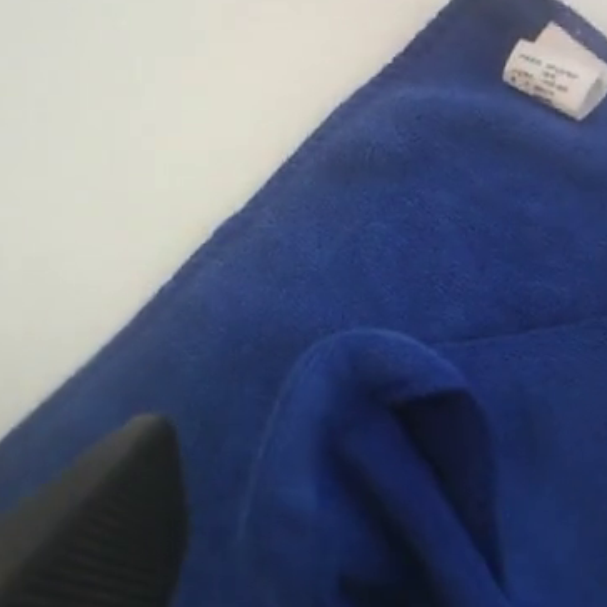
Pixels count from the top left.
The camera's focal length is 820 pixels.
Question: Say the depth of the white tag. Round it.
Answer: It's about 9 inches away.

